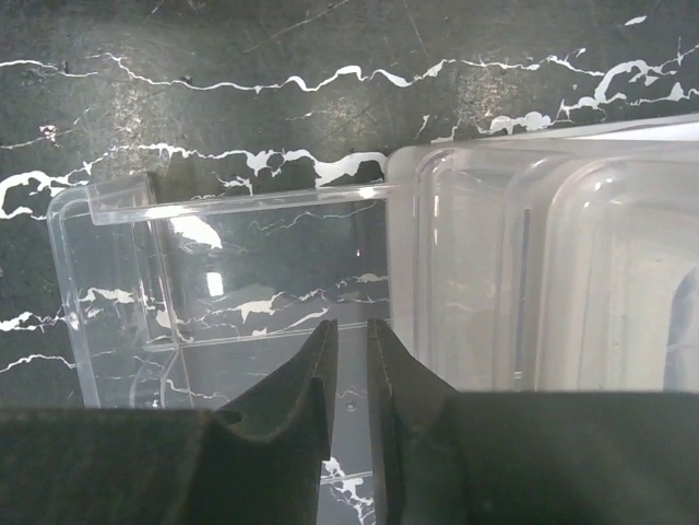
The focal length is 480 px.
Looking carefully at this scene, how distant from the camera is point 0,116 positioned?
185 mm

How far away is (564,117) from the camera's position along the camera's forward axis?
0.213m

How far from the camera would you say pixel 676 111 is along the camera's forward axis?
21.9 centimetres

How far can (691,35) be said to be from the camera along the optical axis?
0.210m

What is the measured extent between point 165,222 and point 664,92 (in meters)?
0.233

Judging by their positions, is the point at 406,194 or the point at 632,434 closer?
the point at 632,434

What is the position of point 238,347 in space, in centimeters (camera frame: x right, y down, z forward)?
(-5.2, 3.9, 22.1)

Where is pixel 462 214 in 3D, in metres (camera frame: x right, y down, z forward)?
(0.048, -0.020, 0.199)

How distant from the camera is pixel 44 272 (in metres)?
0.202

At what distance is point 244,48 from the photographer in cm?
19.0

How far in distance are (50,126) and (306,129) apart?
0.101 meters

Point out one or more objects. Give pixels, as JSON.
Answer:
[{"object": "organizer", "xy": [604, 241]}, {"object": "clear drawer", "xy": [222, 273]}]

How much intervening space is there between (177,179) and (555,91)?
0.169 meters

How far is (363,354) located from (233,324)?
6.3 cm

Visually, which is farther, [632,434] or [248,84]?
[248,84]

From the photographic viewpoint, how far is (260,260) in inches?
8.35

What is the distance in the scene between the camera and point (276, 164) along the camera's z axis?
203mm

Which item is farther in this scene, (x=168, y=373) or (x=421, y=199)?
(x=168, y=373)
